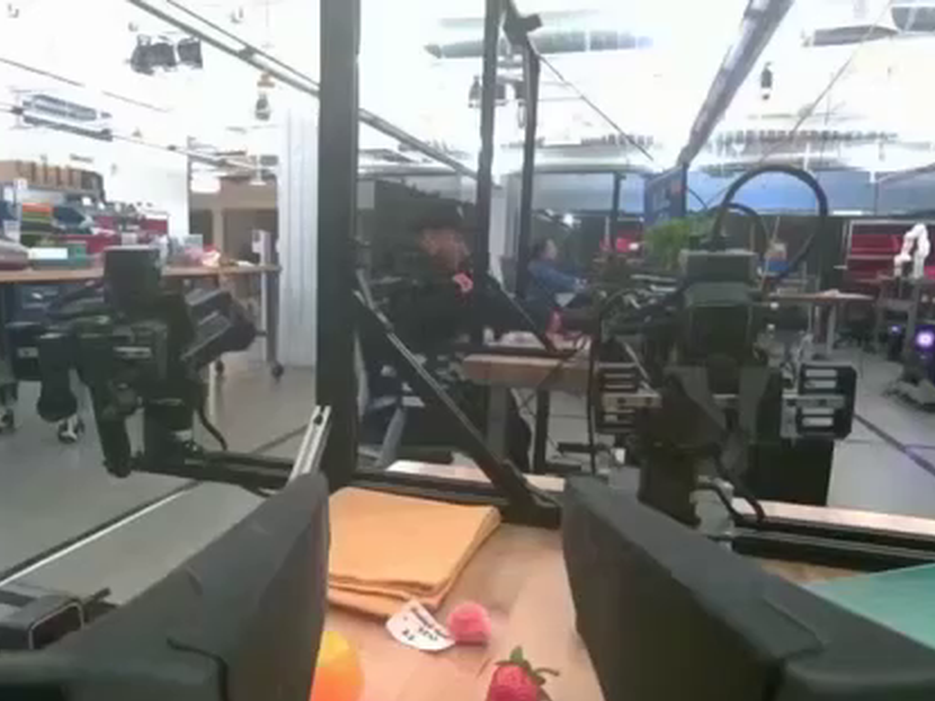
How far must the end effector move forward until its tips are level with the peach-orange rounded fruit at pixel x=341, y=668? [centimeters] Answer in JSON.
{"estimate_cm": 24.8}
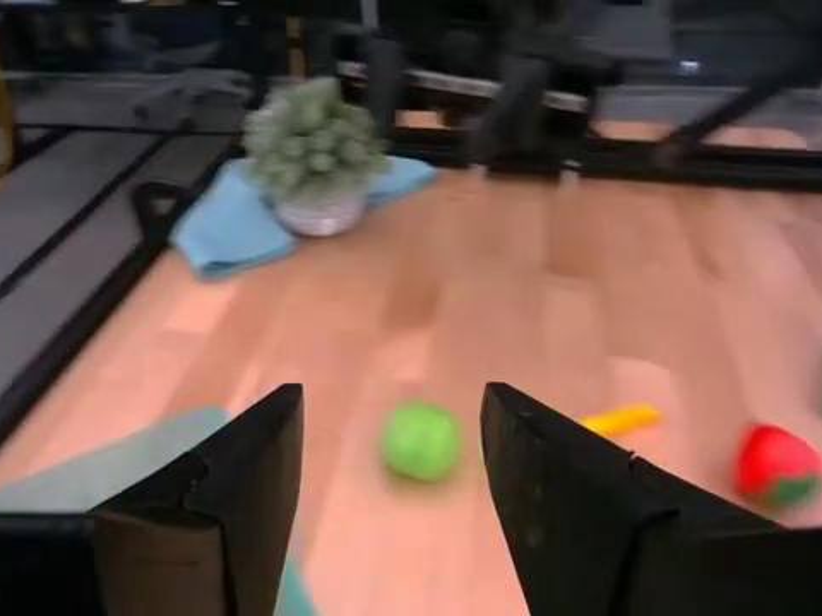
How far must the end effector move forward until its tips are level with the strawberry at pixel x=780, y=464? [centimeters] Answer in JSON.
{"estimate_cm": 17.2}
